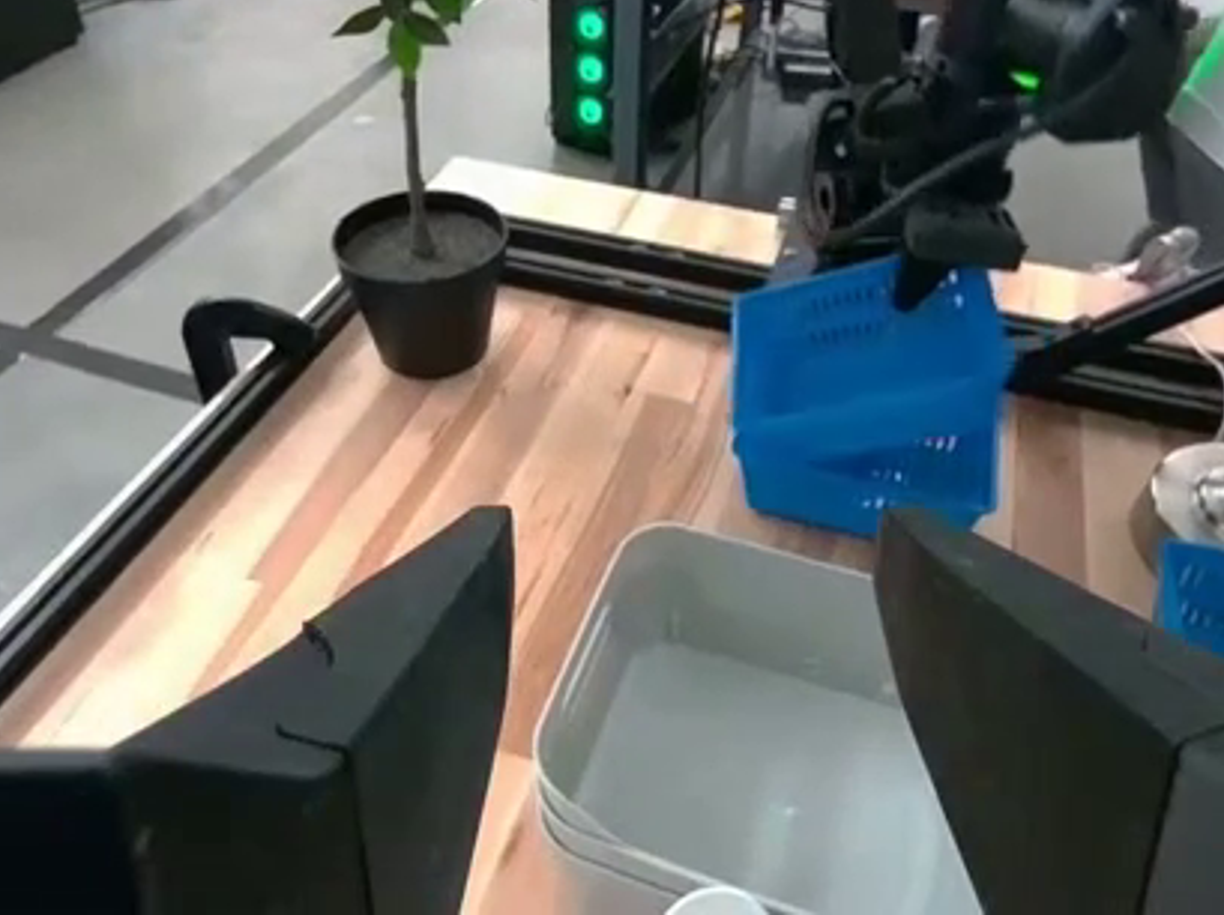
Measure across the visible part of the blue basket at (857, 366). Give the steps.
Physical size ≈ 15.6 cm
Edges: (734, 383), (1004, 331)
Size in pixels = √((1004 - 734)² + (383 - 331)²) = 275 px
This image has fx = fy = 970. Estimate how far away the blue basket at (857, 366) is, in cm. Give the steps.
Depth = focal length · physical size / size in pixels = 970 · 15.6 / 275 = 55.0 cm
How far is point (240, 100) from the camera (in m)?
3.06
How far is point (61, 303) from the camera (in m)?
2.23
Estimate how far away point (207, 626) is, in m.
0.54
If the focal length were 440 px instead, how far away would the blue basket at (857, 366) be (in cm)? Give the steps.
Depth = focal length · physical size / size in pixels = 440 · 15.6 / 275 = 25.0 cm
